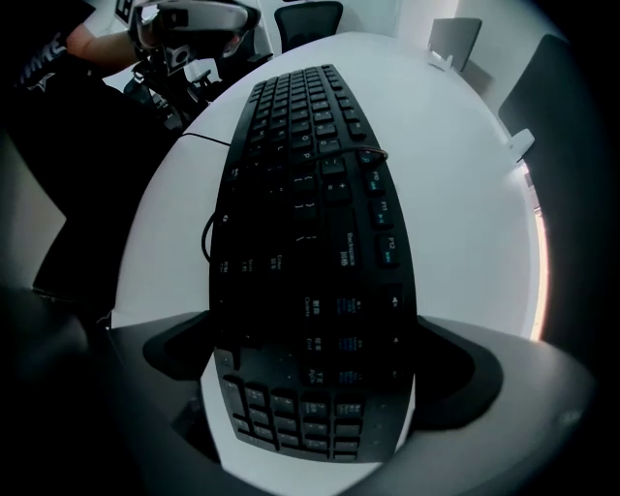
Input: Okay, the surface at (243, 122) versus the surface at (366, 247): which one's closer to the camera?
Output: The closer one is the surface at (366, 247).
Input: Depth reading at the surface at (184, 216)? Measure in millimeters.
Output: Approximately 125 mm.
Input: is the keyboard near (310, 195) closer than 50 mm to the camera
Output: nope
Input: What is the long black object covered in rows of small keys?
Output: A computer keyboard
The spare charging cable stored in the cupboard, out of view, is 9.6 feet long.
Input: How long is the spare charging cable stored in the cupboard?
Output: The spare charging cable is 9.6 feet long.
Input: Which is closer: the surface at (271, 356), the surface at (295, 120)?
Output: The nearer one is the surface at (271, 356).
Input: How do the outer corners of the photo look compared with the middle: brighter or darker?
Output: Darker
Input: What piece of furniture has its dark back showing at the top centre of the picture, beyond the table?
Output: It is a chair.
